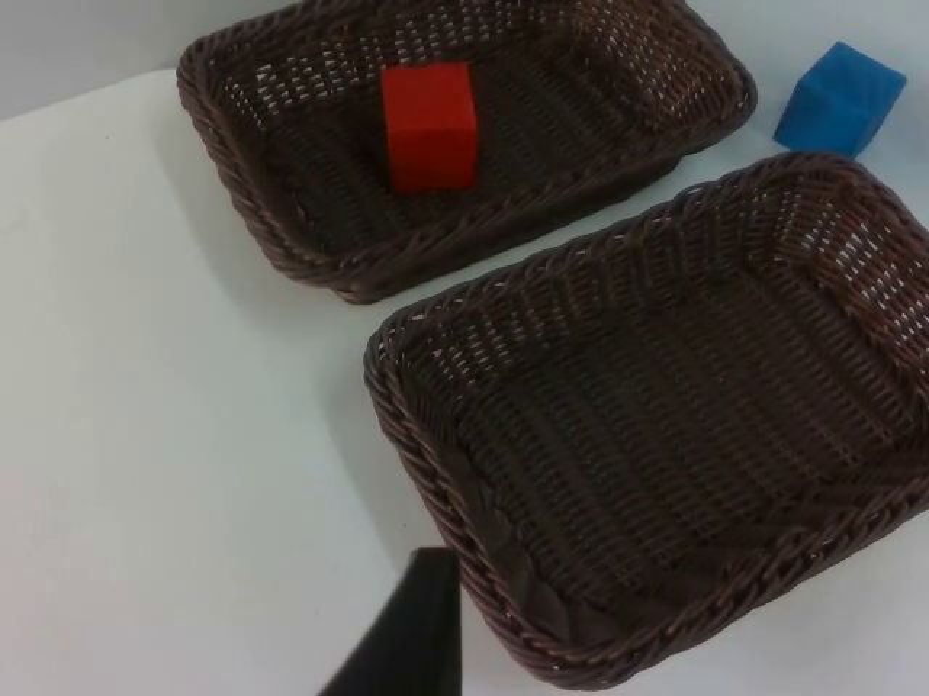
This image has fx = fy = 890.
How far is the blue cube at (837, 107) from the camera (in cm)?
54.2
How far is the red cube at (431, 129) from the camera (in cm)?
49.3
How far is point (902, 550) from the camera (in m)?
0.441
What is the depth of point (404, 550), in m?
0.435
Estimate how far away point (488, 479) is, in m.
0.439
